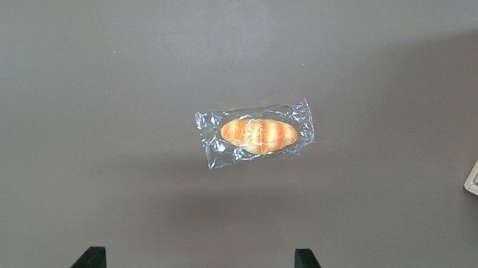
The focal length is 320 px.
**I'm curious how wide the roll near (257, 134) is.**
6.2 centimetres

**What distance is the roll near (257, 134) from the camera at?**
53.8 centimetres

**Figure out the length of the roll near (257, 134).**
13.0 centimetres

